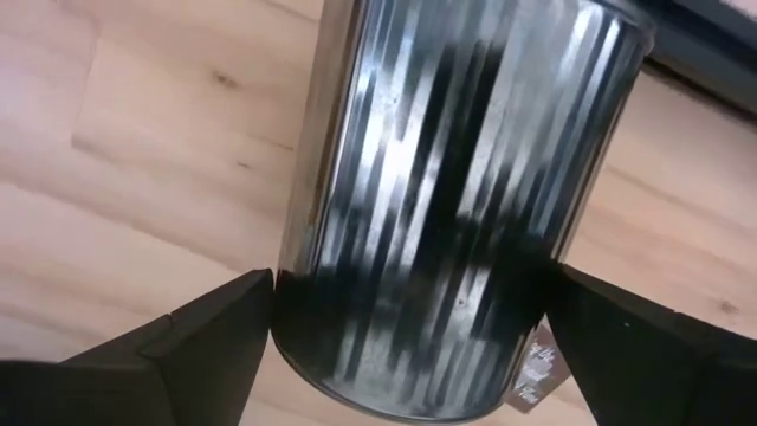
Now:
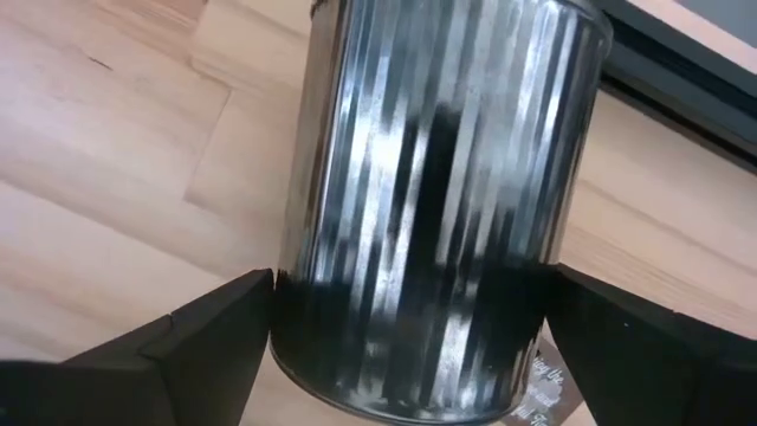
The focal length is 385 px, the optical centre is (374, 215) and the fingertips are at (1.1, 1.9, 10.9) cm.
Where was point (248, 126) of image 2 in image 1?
[129, 61]
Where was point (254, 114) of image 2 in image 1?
[132, 47]
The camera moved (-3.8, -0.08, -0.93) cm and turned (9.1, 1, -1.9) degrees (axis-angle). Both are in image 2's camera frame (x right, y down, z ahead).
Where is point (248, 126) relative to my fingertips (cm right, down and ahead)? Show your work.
In image 1: (129, 61)
Lens distortion: small
Corrected for the turn = (129, 61) rotated by (-9.1, -1, 1.9) degrees = (136, 119)
Parallax in x = 136 − 248 = -112 px
Pixels from centre = 136 − 374 = -238 px
Depth = (focal length × move right − pixels from centre × move ahead) / parallax = (385 × (-3.8) − (-238) × (-0.93)) / (-112) = (-1463 − 221.34) / (-112) = -1684.34 / (-112) = 15.0 cm
Right of the camera = (x − centre x) × depth / focal length = (248 − 374) × 15.0 / 385 = -4.9 cm
Down from the camera = (y − centre y) × depth / focal length = (126 − 215) × 15.0 / 385 = -3.5 cm
Offset = (right, down, depth) − fingertips = (-4.9, -3.5, 15.0) − (1.1, 1.9, 10.9) = (-6.0, -5.4, 4.1) cm
Between the fingers? no
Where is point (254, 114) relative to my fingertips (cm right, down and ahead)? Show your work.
In image 1: (132, 47)
Lens distortion: small
Corrected for the turn = (132, 47) rotated by (-9.1, -1, 1.9) degrees = (141, 107)
Parallax in x = 141 − 254 = -113 px
Pixels from centre = 141 − 374 = -233 px
Depth = (focal length × move right − pixels from centre × move ahead) / parallax = (385 × (-3.8) − (-233) × (-0.93)) / (-113) = (-1463 − 216.69) / (-113) = -1679.69 / (-113) = 14.9 cm
Right of the camera = (x − centre x) × depth / focal length = (254 − 374) × 14.9 / 385 = -4.6 cm
Down from the camera = (y − centre y) × depth / focal length = (114 − 215) × 14.9 / 385 = -3.9 cm
Offset = (right, down, depth) − fingertips = (-4.6, -3.9, 14.9) − (1.1, 1.9, 10.9) = (-5.7, -5.8, 4.0) cm
Between the fingers? no
